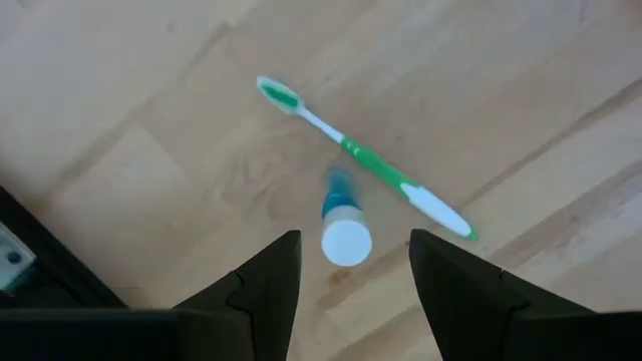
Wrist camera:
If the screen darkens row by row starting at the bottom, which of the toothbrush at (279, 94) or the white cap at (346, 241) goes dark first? The white cap.
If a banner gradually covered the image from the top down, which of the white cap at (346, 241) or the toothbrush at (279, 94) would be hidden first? The toothbrush.
